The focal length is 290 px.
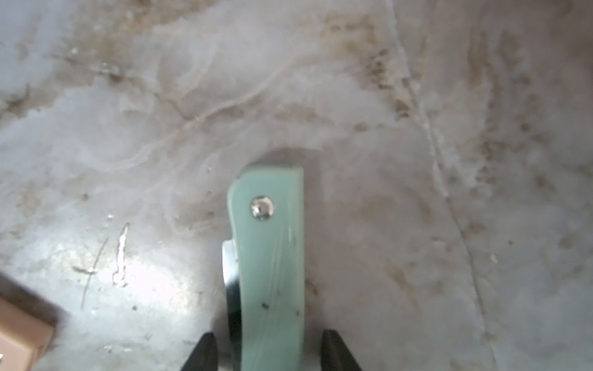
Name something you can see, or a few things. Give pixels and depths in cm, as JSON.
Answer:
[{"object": "mint knife", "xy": [268, 284], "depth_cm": 8.2}]

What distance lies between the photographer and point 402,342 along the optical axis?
10.1 centimetres

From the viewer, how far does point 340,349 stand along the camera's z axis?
8.5 cm

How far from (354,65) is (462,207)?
52mm

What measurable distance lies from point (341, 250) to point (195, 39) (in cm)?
7.3

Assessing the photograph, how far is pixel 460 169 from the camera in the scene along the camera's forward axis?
0.301 ft

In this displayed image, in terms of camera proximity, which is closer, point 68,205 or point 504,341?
point 68,205

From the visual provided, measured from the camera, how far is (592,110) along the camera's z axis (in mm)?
92

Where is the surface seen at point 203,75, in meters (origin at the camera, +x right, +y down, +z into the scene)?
(-0.027, -0.030, 0.080)

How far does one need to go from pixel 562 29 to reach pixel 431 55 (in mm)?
36

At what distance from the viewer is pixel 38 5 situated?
0.073 metres

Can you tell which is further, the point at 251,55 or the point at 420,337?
the point at 420,337

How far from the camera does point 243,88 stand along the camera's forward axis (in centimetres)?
8.2

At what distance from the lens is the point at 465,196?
93 mm

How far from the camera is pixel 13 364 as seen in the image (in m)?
0.080

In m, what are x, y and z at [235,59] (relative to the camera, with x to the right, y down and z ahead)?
(-0.018, -0.033, 0.080)

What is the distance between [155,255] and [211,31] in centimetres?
6.5
